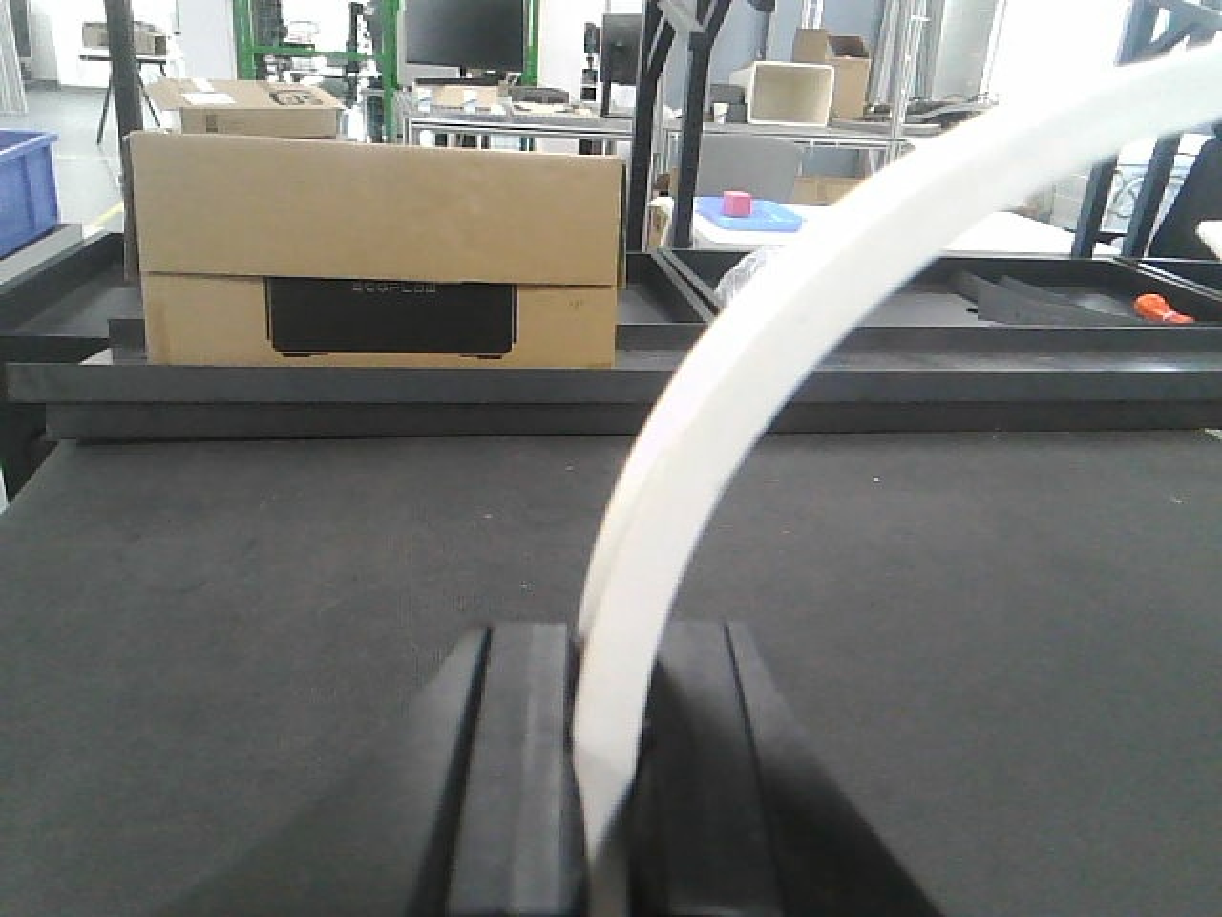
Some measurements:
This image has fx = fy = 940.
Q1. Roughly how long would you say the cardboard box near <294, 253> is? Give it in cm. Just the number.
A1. 44.6

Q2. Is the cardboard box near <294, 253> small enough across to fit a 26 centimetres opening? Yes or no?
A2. yes

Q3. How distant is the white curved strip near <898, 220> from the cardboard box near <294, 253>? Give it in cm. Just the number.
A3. 87.2

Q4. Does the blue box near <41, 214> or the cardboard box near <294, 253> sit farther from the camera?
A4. blue box

